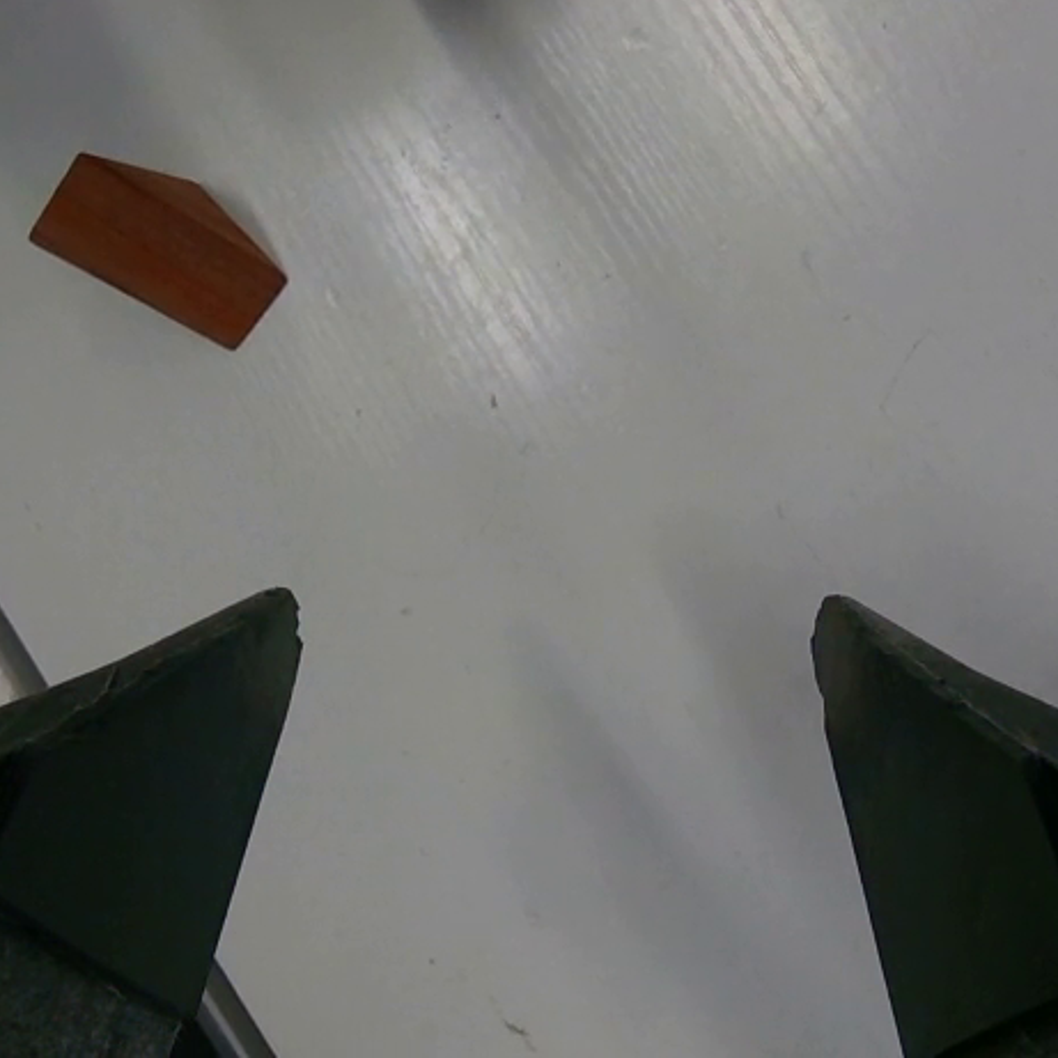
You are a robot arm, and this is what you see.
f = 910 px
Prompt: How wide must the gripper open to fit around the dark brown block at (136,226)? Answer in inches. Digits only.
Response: 1.4

